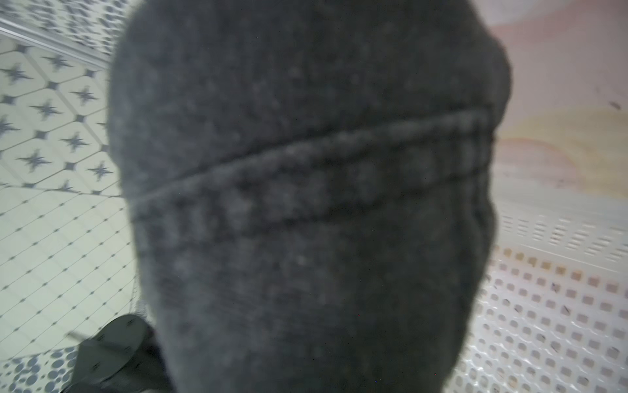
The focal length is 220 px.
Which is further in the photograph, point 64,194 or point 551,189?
point 64,194

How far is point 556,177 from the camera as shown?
0.220 metres

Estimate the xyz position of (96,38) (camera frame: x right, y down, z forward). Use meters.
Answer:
(-0.490, -0.332, 0.501)

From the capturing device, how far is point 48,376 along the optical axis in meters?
0.510

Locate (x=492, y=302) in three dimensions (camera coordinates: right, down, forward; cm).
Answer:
(20.2, 11.1, 24.3)

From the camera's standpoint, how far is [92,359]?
0.225 metres

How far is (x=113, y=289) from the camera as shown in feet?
1.970

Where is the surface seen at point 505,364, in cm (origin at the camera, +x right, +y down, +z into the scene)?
(20.4, 16.5, 22.9)

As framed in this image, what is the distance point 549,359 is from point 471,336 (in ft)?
0.201

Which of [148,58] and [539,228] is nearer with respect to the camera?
[148,58]

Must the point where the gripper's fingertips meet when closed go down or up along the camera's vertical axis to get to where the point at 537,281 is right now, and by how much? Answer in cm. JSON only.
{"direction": "down", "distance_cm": 3.1}

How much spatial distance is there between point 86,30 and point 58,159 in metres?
0.283

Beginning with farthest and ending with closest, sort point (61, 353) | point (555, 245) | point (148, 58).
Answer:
point (61, 353)
point (555, 245)
point (148, 58)

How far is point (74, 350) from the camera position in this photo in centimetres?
54.3

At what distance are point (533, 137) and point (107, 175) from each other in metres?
0.862

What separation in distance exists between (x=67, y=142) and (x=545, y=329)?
35.98 inches

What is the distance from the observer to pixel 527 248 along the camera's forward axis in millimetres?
229

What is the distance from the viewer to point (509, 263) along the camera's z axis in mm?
237

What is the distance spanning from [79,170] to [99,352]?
532 millimetres

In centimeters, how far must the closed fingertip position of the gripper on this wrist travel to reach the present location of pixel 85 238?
73.9

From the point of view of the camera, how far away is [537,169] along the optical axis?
23.1 cm

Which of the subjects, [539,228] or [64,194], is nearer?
[539,228]

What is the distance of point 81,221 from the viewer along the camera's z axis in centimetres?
55.5

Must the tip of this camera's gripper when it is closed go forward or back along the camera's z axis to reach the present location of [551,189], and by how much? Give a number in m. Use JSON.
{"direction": "forward", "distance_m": 0.127}

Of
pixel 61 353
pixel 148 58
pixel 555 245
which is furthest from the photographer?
pixel 61 353

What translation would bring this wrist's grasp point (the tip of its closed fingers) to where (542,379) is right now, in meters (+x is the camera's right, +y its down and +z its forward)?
(0.221, 0.113, 0.114)

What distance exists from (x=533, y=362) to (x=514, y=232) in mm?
117
